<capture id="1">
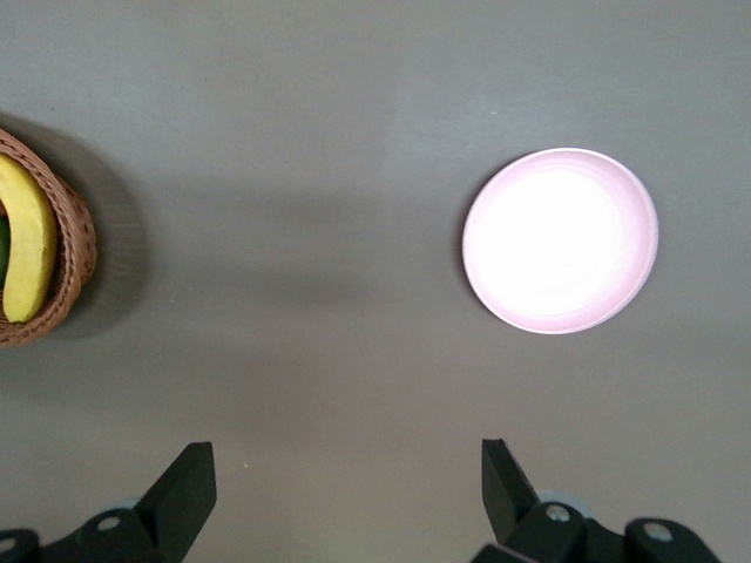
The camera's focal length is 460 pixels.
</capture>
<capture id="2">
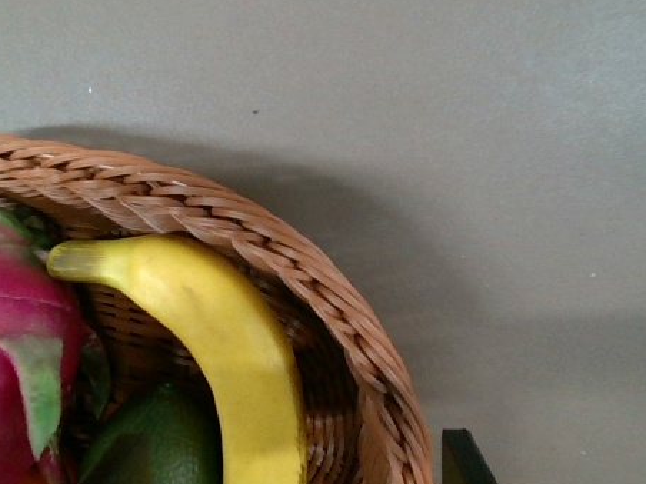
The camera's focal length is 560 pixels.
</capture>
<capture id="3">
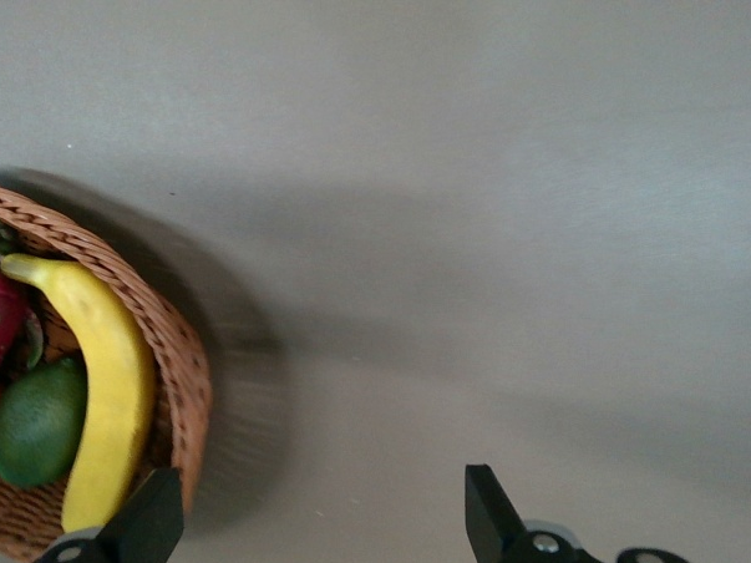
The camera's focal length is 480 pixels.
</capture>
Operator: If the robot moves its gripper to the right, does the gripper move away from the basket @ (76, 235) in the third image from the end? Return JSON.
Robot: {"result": true}
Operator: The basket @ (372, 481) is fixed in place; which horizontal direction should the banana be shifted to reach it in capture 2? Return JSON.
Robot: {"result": "right"}
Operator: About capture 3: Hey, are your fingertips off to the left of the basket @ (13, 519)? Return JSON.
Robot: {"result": false}
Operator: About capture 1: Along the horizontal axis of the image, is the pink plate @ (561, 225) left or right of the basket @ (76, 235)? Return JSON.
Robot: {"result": "right"}
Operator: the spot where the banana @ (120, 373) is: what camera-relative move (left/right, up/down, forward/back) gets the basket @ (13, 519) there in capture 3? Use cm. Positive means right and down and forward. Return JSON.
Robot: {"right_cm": 10.3, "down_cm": -11.2, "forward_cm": -5.2}
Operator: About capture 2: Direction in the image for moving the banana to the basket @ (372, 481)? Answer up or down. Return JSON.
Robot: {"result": "down"}
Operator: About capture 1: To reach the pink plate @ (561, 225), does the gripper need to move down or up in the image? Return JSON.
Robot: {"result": "up"}
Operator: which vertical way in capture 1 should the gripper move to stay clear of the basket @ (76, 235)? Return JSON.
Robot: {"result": "down"}
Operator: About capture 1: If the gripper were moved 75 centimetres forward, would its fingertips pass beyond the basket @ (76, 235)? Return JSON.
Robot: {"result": true}
